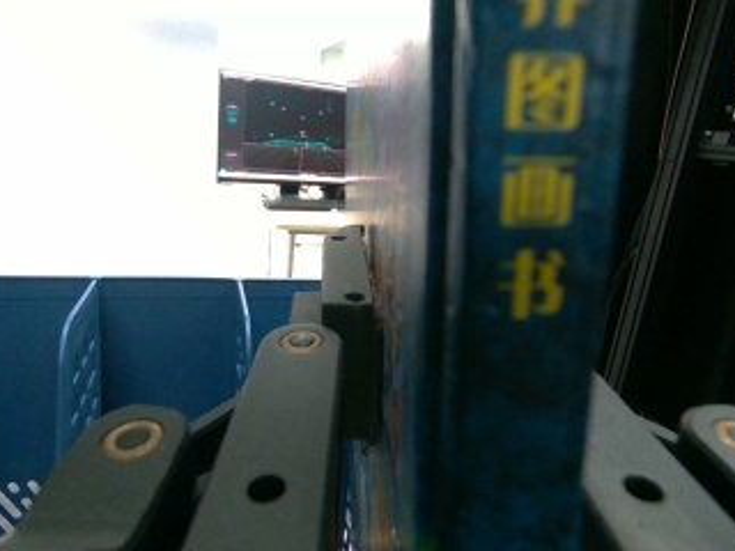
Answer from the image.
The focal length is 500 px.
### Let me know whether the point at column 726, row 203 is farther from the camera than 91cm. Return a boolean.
true

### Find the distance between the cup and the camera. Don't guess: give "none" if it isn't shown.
none

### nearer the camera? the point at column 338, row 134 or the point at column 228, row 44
the point at column 228, row 44

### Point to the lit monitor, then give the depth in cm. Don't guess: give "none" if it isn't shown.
column 283, row 132, 174cm

